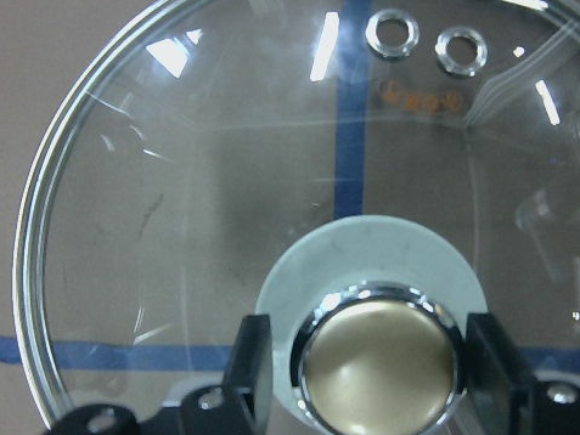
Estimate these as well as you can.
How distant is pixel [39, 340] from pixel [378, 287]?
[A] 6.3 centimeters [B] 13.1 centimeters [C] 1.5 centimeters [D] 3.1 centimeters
[B] 13.1 centimeters
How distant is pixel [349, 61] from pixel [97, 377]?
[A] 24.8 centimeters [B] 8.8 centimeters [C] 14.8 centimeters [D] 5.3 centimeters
[C] 14.8 centimeters
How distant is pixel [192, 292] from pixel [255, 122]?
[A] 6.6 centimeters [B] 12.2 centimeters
[A] 6.6 centimeters
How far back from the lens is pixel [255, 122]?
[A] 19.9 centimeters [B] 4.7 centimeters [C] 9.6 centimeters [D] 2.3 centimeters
[A] 19.9 centimeters
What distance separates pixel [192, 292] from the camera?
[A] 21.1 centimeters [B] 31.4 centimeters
[A] 21.1 centimeters
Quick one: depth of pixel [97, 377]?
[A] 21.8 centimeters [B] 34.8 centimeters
[A] 21.8 centimeters
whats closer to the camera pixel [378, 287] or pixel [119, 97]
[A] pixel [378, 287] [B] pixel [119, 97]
[A] pixel [378, 287]
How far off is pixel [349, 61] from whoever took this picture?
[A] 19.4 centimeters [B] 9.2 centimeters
[A] 19.4 centimeters
